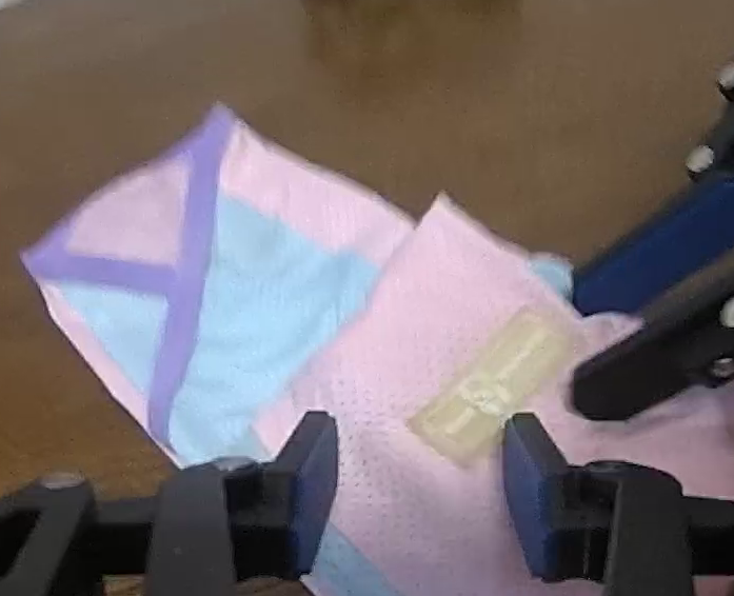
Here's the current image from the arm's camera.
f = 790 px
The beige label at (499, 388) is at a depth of 178 millimetres.
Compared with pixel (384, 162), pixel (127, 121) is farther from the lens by 73 millimetres.
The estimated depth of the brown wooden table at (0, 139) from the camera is 407 millimetres.
